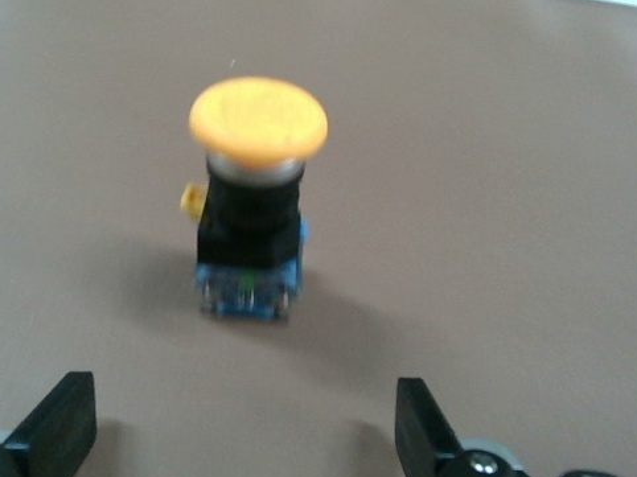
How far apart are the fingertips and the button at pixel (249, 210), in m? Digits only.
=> 0.066
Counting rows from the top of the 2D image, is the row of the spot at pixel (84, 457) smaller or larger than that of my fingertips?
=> larger
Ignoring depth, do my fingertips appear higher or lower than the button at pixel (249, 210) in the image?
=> lower
